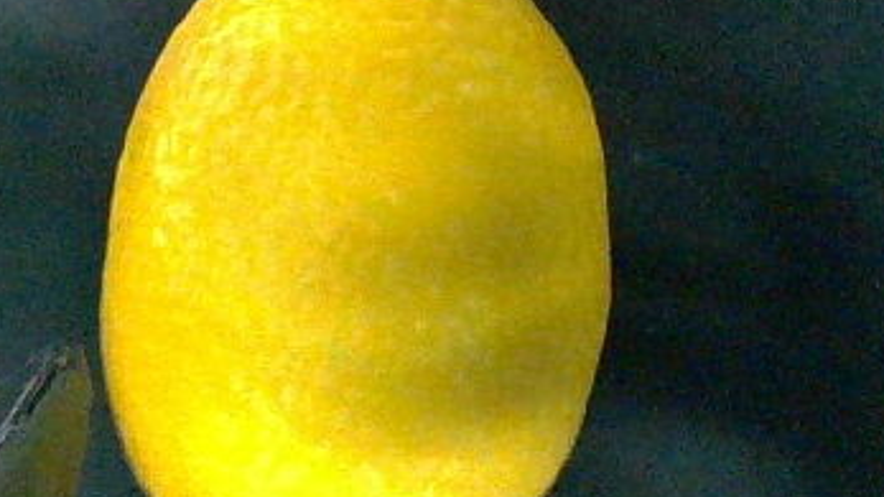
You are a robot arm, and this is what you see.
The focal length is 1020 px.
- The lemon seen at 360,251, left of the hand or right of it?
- To grasp the lemon seen at 360,251, the jaws have to slide left.
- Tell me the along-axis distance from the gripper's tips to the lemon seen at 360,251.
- Depth-wise, along the approach, the lemon seen at 360,251 lies in front of the fingers by 0.010m.
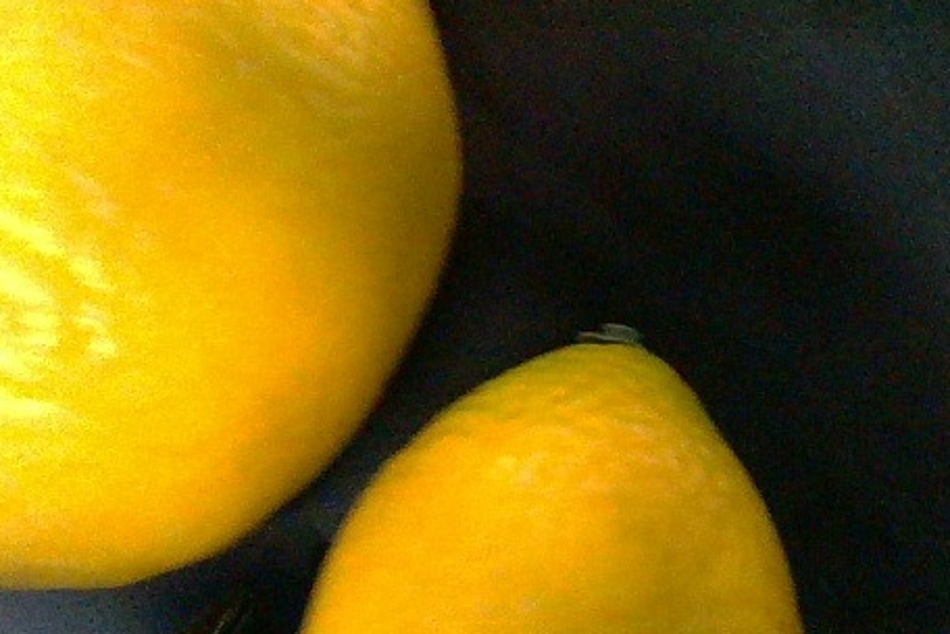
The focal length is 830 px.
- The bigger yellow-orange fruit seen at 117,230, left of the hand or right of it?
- To grasp the bigger yellow-orange fruit seen at 117,230, the jaws have to slide left.
